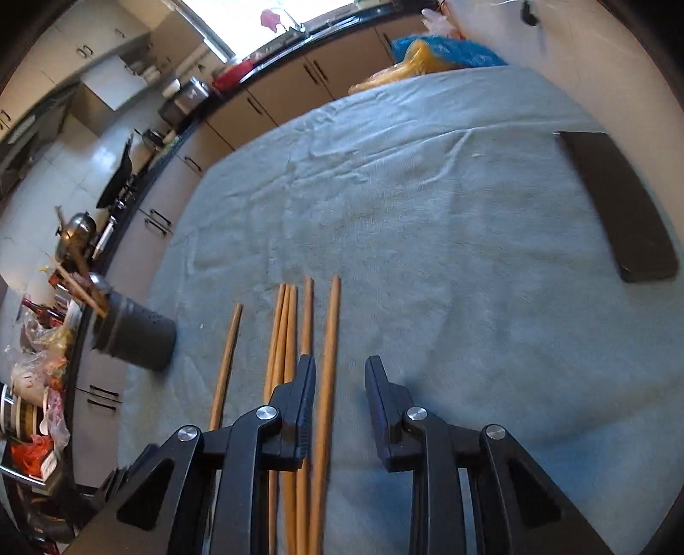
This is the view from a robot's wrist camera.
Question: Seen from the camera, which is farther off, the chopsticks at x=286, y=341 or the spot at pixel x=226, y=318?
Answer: The spot at pixel x=226, y=318.

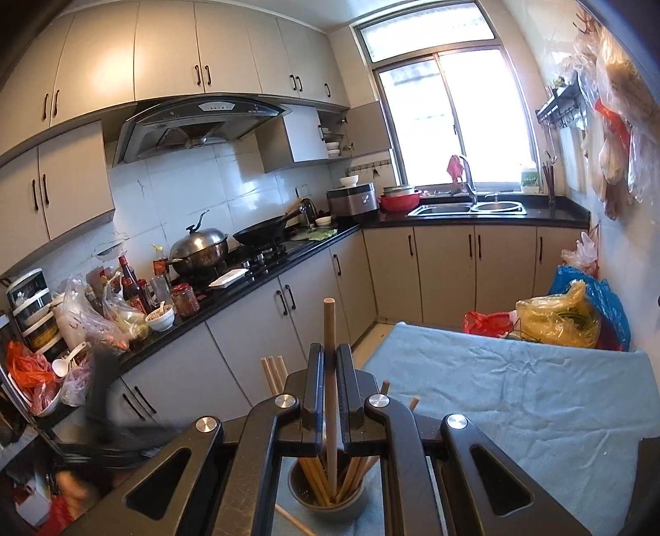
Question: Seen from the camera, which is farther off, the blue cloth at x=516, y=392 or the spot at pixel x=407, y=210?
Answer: The spot at pixel x=407, y=210.

